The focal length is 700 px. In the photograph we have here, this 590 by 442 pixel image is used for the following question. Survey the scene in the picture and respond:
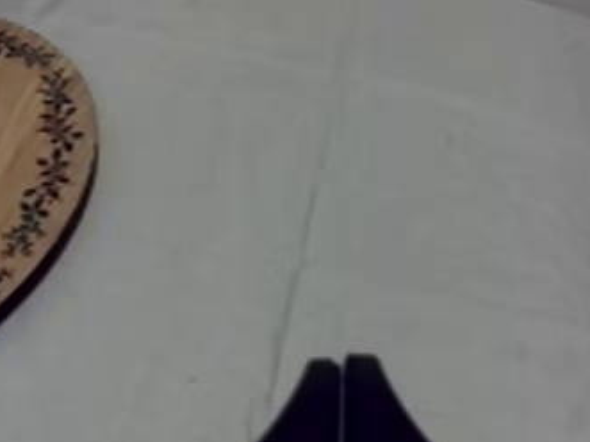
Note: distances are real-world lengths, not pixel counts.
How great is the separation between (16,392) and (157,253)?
98mm

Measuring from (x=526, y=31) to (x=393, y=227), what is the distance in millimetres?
283

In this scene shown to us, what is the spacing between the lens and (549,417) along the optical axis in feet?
0.987

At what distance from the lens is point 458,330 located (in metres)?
0.328

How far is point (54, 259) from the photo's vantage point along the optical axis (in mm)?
320

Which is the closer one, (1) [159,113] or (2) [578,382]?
(2) [578,382]

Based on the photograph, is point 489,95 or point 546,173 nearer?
point 546,173

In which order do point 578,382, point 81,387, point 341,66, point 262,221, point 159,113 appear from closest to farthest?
point 81,387 < point 578,382 < point 262,221 < point 159,113 < point 341,66

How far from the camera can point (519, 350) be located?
0.326 metres

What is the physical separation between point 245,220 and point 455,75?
21.6 cm

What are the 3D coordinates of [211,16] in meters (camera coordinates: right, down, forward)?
(-0.063, -0.148, 0.488)

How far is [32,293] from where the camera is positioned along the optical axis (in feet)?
1.004

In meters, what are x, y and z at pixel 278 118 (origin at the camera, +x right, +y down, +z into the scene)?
(-0.010, -0.062, 0.418)

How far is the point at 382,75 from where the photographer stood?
467mm

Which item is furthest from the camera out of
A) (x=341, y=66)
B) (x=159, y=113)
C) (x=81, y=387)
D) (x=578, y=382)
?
(x=341, y=66)

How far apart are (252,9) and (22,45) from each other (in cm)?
17.4

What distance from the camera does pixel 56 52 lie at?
417 millimetres

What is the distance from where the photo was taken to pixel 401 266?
1.147 feet

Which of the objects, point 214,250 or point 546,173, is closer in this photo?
point 214,250

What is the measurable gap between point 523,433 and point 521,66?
0.317 metres

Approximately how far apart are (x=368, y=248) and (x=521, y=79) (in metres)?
0.227

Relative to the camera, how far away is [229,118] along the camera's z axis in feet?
1.348

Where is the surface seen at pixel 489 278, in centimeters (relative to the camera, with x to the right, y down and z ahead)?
(10.2, 3.1, 35.4)
